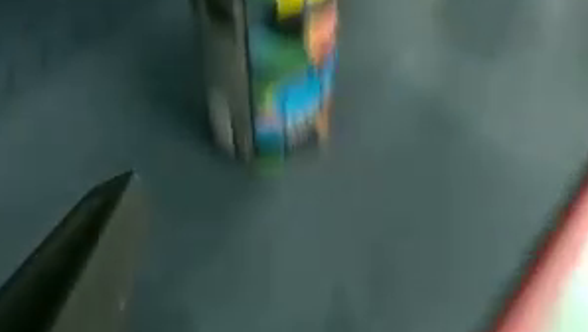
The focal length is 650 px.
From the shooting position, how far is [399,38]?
427 mm

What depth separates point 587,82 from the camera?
0.403 meters

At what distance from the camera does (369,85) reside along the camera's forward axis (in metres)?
0.402

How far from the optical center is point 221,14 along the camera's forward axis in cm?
28.4

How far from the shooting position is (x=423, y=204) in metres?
0.351

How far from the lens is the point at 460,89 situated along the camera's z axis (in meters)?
0.400

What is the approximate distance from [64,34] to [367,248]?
0.219 meters

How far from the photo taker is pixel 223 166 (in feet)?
1.207

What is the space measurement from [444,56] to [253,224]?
0.563ft

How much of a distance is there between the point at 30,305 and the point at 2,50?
312 mm

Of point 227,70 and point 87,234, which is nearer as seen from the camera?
point 87,234

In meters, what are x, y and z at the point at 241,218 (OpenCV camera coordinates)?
(-0.027, 0.028, 0.348)

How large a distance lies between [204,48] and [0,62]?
0.131 m

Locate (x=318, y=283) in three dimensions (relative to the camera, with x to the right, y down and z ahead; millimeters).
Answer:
(13, 60, 326)

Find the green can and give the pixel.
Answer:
[273,6]

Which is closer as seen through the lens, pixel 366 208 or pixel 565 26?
pixel 366 208

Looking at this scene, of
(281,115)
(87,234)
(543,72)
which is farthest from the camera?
(543,72)

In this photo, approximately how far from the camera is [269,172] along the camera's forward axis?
0.365m
